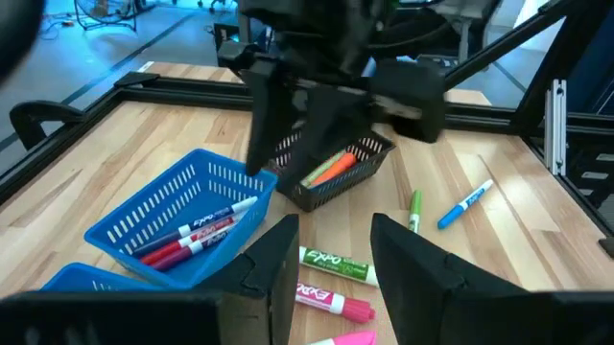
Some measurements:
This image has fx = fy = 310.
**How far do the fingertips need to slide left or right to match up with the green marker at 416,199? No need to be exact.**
13 cm right

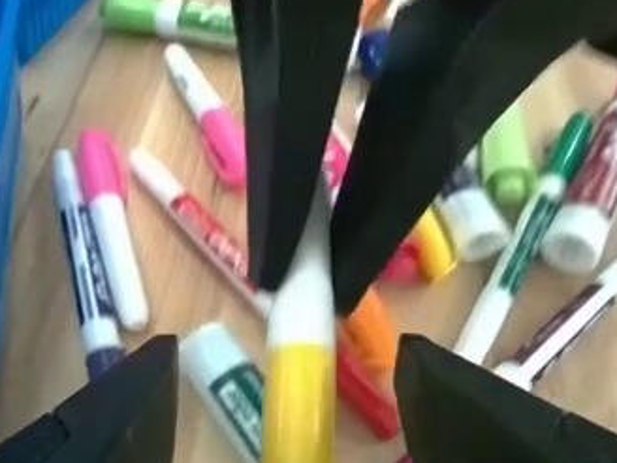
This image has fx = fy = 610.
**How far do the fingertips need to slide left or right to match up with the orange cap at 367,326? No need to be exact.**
3 cm right

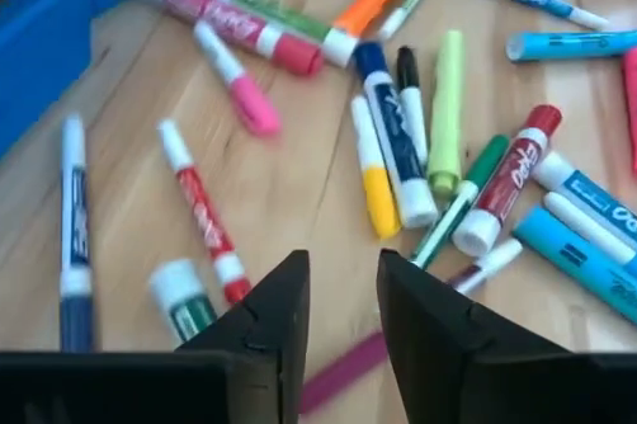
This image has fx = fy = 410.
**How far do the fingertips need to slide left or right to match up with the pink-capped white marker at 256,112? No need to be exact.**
4 cm left

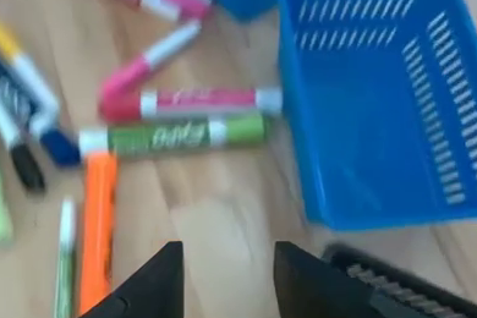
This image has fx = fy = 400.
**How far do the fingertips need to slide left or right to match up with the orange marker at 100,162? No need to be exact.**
7 cm left

